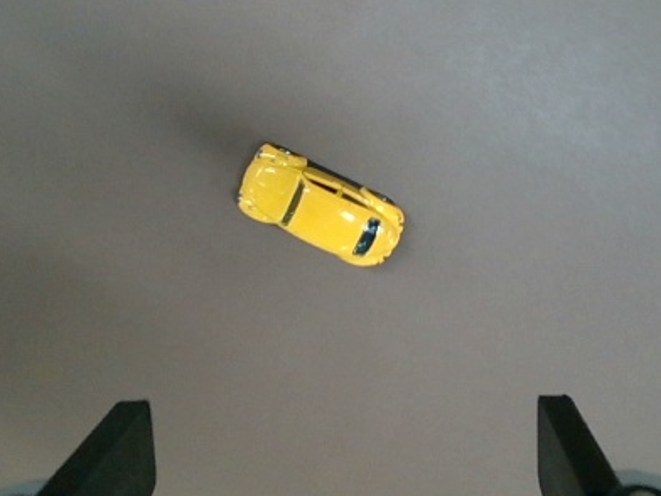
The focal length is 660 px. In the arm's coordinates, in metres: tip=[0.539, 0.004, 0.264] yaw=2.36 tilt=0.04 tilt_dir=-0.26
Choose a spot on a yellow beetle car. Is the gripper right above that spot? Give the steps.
Yellow beetle car: at (336, 215)
Where the gripper would land: (382, 214)
Offset right in the image ≈ -0.026 m
Offset up in the image ≈ 0.001 m
Image right, in the arm's axes = (cos(yaw), sin(yaw)) = (cos(2.36), sin(2.36)) = (-0.710, 0.704)
Image up, in the arm's axes = (-sin(yaw), cos(yaw)) = (-0.704, -0.710)
Move = offset right × image right + offset up × image up = -0.026 × (-0.710, 0.704) + 0.001 × (-0.704, -0.710) = (0.018, -0.019) m
Target = tip + move = (0.539, 0.004) + (0.018, -0.019) = (0.557, -0.015) m
Length of the move = √(0.018² + (-0.019)²) = 0.026 m
Lined up (within 0.02 m)? 0.026 ≥ 0.02, so no
